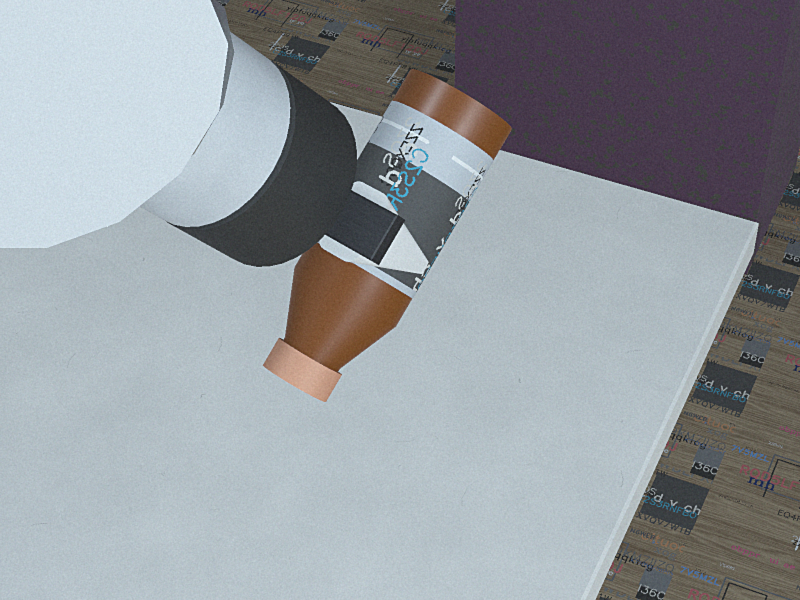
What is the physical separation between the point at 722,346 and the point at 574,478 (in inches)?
50.09

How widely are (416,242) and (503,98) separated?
160.5 centimetres

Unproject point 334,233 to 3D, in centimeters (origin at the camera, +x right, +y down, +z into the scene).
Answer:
(-2.4, -2.4, 65.5)

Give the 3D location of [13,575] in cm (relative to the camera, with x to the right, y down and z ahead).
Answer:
(-20.7, 14.8, 95.8)

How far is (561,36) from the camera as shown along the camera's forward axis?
218.7 cm

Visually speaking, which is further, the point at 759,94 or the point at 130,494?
the point at 759,94

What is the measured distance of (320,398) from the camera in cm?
72.2

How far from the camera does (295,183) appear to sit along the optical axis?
2.079 ft

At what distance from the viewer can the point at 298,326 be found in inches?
28.28

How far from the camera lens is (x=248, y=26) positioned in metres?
2.715

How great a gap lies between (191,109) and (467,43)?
5.701 ft

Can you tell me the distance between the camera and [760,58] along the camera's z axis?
2083 millimetres

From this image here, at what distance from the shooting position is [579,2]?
7.023 feet

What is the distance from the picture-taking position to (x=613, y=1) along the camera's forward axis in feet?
6.950

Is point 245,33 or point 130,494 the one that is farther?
point 245,33

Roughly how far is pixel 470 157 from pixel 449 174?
11 mm

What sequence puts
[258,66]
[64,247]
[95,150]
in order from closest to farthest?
[95,150]
[258,66]
[64,247]

